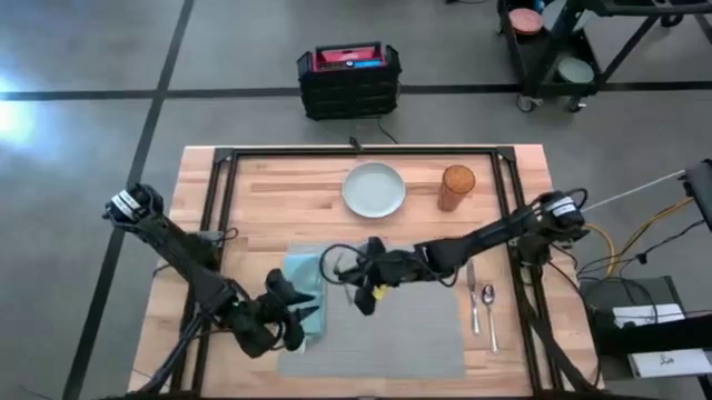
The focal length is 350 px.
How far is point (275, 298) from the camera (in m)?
0.751
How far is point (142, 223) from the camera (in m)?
0.648
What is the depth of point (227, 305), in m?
0.696
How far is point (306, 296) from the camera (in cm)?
84.6
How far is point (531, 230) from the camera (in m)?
0.652
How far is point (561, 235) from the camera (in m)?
0.665
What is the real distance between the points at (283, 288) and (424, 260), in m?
0.301
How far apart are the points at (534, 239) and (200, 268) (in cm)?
74.5
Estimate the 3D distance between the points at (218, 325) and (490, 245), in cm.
54.9
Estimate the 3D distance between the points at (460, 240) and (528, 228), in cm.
13.2
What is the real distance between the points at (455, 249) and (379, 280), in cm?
18.0
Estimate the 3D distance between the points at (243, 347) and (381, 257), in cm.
32.9
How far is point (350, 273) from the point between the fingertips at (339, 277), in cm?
3.2
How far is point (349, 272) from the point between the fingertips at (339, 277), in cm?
3.3
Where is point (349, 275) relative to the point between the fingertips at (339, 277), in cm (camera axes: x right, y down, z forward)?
2.5, -1.1, -2.5
